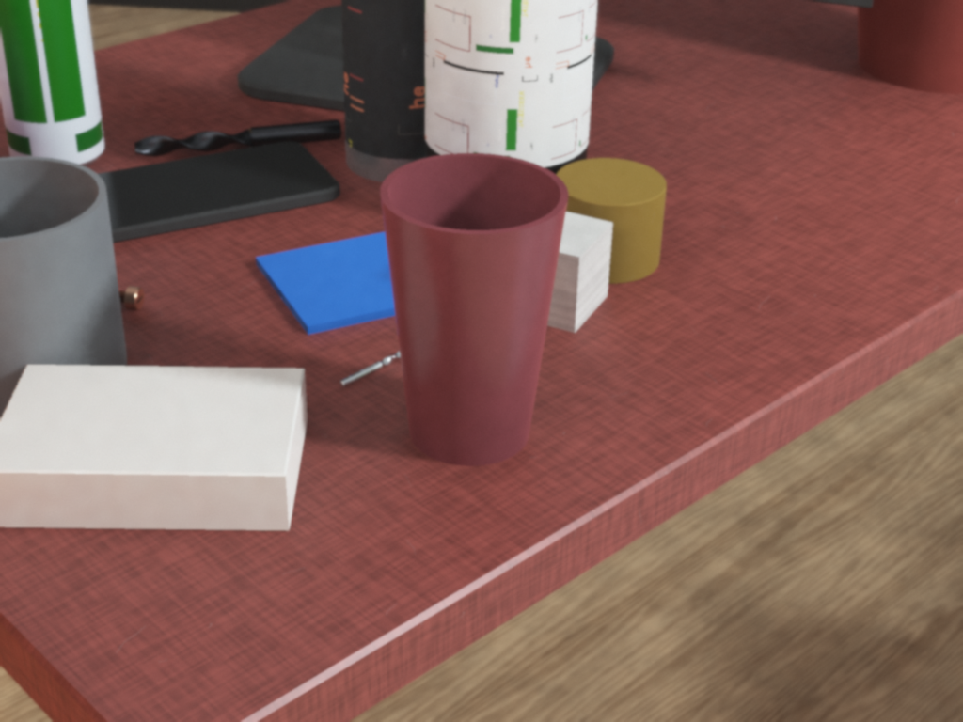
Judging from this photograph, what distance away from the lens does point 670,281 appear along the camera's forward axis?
0.745 meters

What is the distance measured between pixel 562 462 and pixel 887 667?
4.228 feet

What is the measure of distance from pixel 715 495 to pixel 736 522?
62 millimetres

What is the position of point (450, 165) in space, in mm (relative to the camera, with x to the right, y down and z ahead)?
(-12, -79, 598)

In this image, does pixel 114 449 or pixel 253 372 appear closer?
pixel 114 449

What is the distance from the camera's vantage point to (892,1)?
952 mm

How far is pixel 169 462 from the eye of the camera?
55.9cm

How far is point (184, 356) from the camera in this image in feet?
2.214

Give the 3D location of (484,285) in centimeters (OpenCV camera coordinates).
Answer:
(0.1, -2.8, 55.3)

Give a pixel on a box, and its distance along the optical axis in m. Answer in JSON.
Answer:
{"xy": [152, 447], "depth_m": 0.566}

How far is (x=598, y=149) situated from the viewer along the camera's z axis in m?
0.884

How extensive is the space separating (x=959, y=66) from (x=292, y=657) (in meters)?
0.655

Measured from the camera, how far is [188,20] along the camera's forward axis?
12.078ft

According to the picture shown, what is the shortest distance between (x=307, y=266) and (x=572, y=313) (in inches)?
5.52

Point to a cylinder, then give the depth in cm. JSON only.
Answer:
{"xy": [623, 206], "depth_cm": 71.9}

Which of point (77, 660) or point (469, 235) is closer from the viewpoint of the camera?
point (77, 660)

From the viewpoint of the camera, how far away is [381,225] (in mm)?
792

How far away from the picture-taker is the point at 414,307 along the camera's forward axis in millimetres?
570
